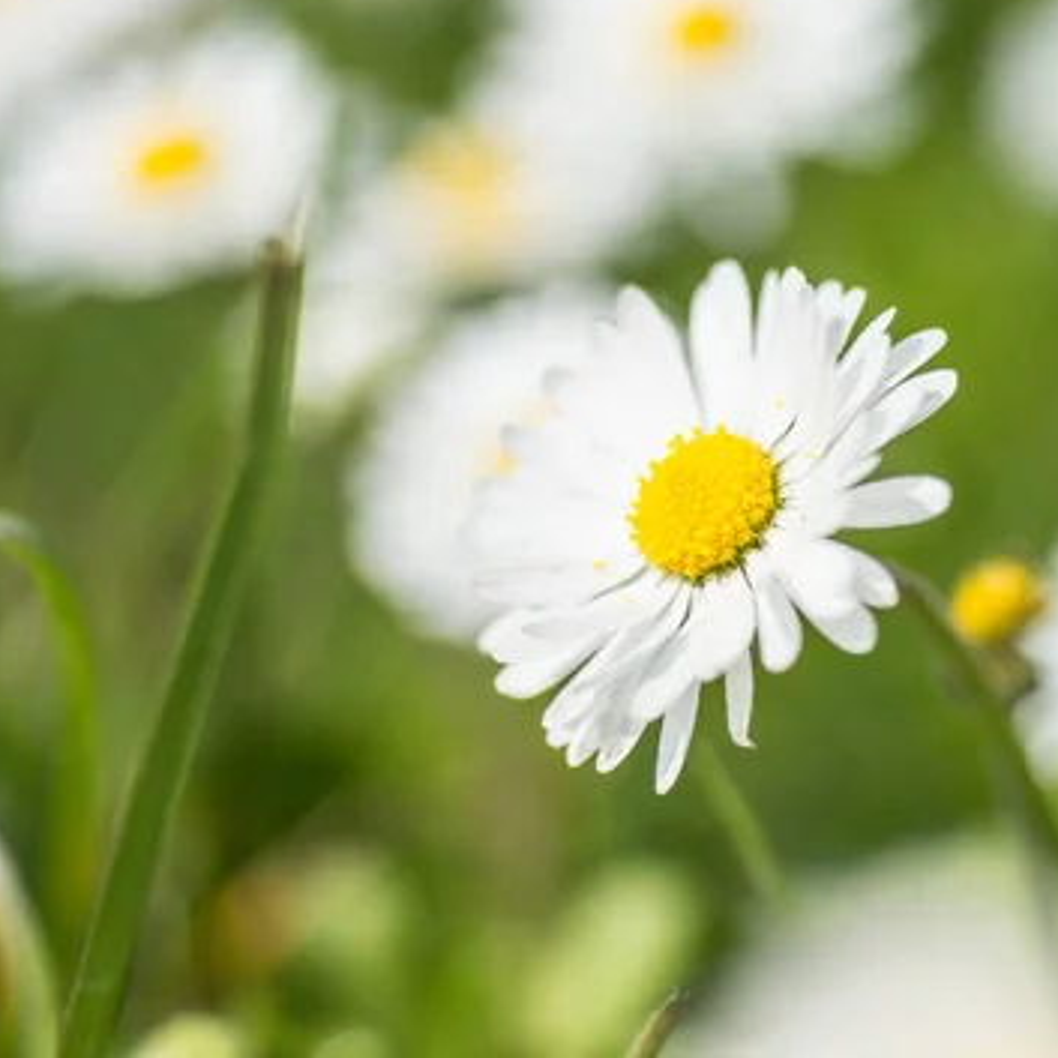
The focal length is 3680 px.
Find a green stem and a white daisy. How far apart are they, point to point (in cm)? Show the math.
Green stem: pixel (1023, 783), depth: about 17.4 cm
White daisy: pixel (699, 505), depth: about 16.9 cm
Gap in the image plane: about 2.0 cm
Depth gap = 17.4 - 16.9 = 0.5 cm
Straight-line distance = sqrt(gap in the image plane^2 + depth gap^2) = sqrt(2.0^2 + 0.5^2) = 2.1 cm
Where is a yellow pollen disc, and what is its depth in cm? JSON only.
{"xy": [705, 505], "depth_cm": 16.9}
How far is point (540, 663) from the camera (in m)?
0.16
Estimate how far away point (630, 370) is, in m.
0.17
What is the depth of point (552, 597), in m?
0.17
